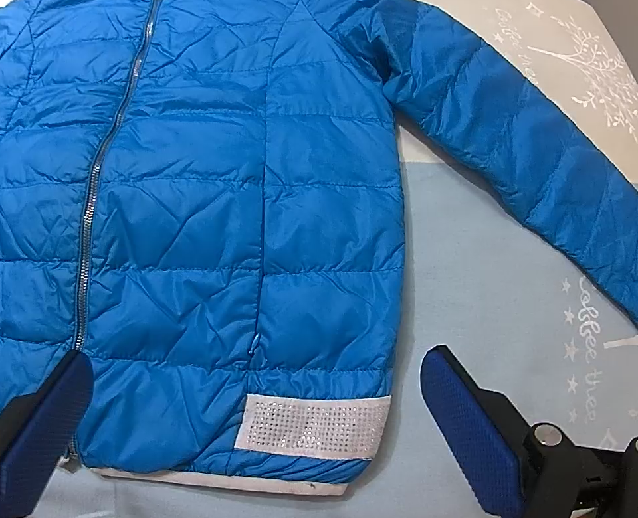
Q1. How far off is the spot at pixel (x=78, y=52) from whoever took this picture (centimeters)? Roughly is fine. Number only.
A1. 33

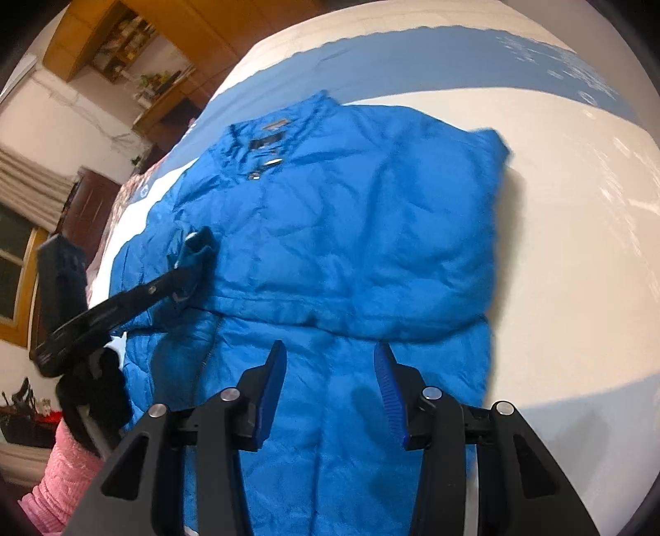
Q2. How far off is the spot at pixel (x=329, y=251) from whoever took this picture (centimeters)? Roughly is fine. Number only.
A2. 20

